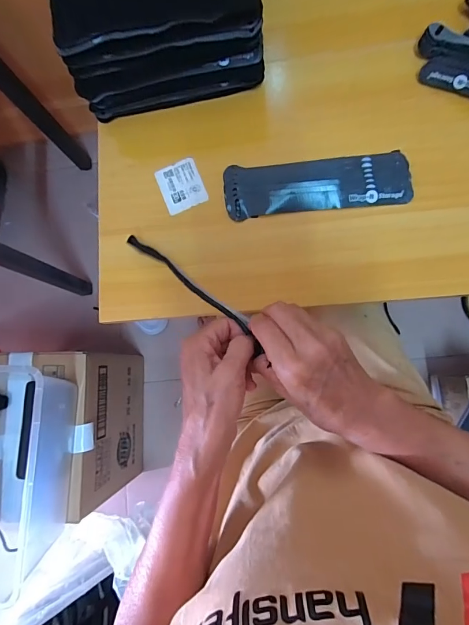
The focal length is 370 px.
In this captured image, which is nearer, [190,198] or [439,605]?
[439,605]

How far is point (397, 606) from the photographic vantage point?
0.592 ft

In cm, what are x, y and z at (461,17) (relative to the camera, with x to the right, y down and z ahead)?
(26.4, -34.3, 43.0)

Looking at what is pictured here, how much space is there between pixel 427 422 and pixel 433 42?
403mm

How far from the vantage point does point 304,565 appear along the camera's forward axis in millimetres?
209

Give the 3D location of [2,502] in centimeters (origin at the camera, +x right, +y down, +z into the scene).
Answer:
(-39.3, 32.2, 62.7)

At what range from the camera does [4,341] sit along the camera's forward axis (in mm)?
1098

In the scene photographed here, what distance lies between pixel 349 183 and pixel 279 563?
0.36 metres

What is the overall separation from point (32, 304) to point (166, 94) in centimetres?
96.6

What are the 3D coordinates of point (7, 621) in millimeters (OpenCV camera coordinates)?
(-421, 572, 686)

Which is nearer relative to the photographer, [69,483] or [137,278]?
[137,278]

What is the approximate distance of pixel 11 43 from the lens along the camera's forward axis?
72.9cm

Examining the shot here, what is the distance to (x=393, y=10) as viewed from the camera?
0.46 m

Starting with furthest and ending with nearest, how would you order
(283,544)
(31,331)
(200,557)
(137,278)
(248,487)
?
1. (31,331)
2. (137,278)
3. (248,487)
4. (200,557)
5. (283,544)

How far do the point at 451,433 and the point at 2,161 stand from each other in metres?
1.21

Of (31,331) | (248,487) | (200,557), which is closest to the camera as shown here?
(200,557)

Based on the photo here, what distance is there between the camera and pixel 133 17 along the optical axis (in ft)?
1.22

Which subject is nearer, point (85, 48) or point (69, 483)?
point (85, 48)

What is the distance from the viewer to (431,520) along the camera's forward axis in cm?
22.0

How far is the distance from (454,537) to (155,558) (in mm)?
210

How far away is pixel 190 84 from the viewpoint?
0.42 metres

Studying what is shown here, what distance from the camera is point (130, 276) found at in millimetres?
422

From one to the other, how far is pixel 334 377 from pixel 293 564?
0.385 feet
